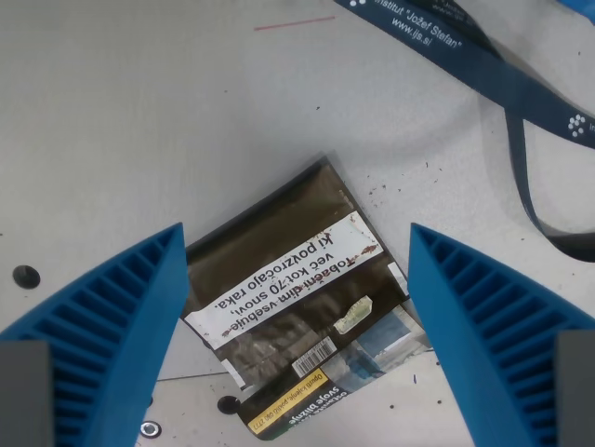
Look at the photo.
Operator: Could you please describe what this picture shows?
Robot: The picture shows a dark, flat pouch with printed labels lying on a pale, marked surface between two blue ribbed gripper fingers, with a dark blue lanyard at the upper right.
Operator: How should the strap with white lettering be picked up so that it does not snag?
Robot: Grip one strand and lift slowly.
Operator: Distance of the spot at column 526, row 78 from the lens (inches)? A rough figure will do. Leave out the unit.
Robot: 12
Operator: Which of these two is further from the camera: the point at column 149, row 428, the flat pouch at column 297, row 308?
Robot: point at column 149, row 428
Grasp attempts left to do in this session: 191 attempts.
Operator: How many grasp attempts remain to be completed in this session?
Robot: There are 191 grasp attempts remaining.
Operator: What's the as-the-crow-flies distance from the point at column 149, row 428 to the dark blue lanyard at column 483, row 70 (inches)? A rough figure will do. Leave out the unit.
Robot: 14
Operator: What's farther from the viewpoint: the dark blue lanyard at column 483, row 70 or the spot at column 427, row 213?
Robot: spot at column 427, row 213
